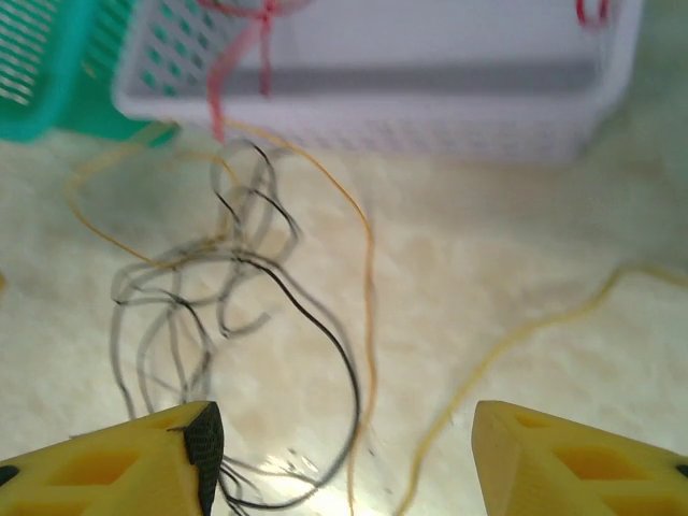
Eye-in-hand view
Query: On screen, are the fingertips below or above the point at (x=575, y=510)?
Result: Above
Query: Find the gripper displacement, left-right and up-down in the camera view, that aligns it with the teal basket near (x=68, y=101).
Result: Left by 15.1 cm, up by 5.2 cm
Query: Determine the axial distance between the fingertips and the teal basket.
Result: ~17.6 cm
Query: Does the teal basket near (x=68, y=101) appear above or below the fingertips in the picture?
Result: Above
